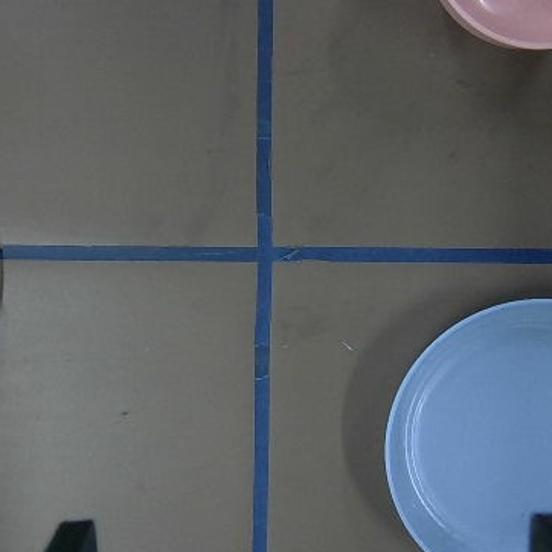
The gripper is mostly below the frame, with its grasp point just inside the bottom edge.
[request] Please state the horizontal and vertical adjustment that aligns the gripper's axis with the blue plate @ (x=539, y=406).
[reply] It's 0.180 m right and 0.066 m down in the gripper's frame.
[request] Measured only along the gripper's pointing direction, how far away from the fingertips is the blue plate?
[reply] Approx. 0.318 m.
